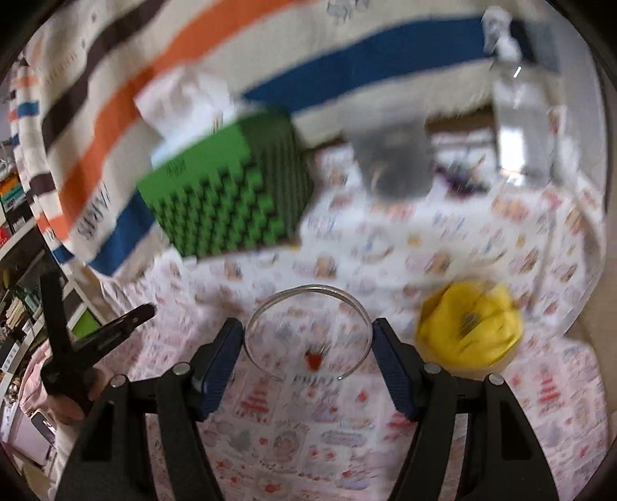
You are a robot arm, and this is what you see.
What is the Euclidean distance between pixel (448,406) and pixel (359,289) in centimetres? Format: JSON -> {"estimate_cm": 25.8}
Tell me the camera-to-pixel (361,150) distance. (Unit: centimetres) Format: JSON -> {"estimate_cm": 22.0}
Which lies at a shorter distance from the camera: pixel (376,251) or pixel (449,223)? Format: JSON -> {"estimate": "pixel (449,223)"}
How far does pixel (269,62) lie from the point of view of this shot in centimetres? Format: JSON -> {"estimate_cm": 22.0}
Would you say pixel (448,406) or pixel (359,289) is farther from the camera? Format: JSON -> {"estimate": "pixel (359,289)"}
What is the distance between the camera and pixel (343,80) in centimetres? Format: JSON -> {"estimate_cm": 23.6}
